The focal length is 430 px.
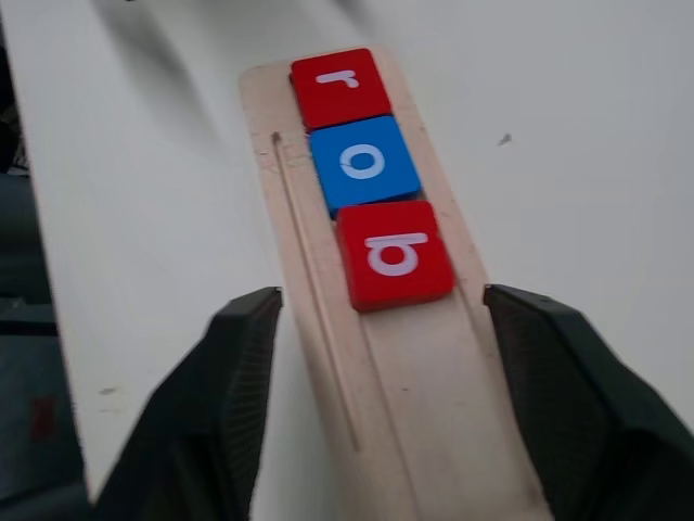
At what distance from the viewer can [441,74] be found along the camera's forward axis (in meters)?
0.17

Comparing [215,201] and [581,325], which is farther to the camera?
[215,201]

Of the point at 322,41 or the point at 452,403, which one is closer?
the point at 452,403

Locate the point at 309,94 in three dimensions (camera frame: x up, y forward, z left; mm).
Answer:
(57, 146, 11)

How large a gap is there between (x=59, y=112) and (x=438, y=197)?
0.14 meters

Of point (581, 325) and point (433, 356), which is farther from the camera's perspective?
point (433, 356)

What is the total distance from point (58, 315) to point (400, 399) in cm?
10.7

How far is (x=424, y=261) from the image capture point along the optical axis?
0.12 m

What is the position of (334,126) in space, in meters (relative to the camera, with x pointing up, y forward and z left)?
(0.045, 0.143, 0.002)

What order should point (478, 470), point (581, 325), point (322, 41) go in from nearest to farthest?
point (581, 325) → point (478, 470) → point (322, 41)

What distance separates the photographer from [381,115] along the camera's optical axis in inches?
5.68

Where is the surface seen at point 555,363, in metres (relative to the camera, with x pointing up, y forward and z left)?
(-0.018, 0.072, -0.037)

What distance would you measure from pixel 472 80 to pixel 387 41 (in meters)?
0.04

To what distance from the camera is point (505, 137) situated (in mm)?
159

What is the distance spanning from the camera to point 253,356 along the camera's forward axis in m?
0.08

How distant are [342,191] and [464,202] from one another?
0.148 feet

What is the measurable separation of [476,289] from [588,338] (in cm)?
6.2

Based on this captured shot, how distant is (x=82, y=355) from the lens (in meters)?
0.13

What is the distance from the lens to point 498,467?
0.12 m

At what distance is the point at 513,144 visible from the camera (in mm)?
158

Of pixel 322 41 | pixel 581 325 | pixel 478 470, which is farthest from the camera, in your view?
pixel 322 41

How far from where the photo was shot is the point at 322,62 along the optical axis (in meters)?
0.15
